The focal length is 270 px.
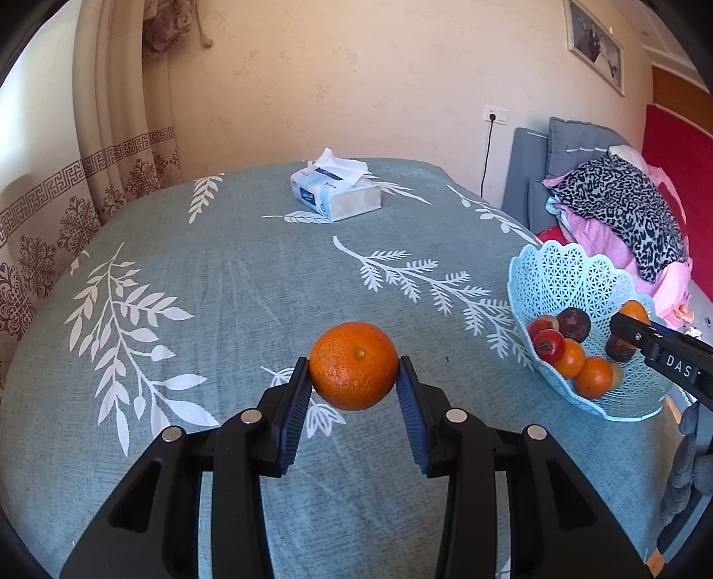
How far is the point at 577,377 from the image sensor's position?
16.5 centimetres

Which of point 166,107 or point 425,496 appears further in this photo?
point 166,107

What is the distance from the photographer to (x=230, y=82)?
29.67 inches

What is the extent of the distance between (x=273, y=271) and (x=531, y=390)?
278 mm

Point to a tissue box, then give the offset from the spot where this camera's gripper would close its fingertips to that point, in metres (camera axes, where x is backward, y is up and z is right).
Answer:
(334, 191), offset (-0.220, 0.173, -0.025)

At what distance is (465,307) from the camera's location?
25.7cm

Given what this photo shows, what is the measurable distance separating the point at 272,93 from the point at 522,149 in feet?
4.304

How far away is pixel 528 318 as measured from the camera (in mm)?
229

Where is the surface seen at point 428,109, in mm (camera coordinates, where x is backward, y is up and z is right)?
(-1026, 855, 346)

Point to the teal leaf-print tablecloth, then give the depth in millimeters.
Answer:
(222, 276), 284 millimeters

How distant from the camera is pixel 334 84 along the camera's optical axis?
2.878 ft

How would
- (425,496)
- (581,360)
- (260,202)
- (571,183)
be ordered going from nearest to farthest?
1. (425,496)
2. (581,360)
3. (260,202)
4. (571,183)

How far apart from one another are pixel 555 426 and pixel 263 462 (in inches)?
8.42

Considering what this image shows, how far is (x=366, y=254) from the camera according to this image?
317 mm

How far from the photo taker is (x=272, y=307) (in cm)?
25.2

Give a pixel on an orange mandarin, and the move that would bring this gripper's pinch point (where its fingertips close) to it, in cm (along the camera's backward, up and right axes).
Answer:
(354,364), offset (2.7, 0.8, 0.0)

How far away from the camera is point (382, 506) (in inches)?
4.93

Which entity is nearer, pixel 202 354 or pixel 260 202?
pixel 202 354

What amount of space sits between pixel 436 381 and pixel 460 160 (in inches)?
53.83

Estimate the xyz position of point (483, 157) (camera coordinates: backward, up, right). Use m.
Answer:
(-1.237, 0.743, 0.706)

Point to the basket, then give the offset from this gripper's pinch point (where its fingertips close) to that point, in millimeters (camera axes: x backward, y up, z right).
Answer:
[556, 280], offset (-120, 51, 232)
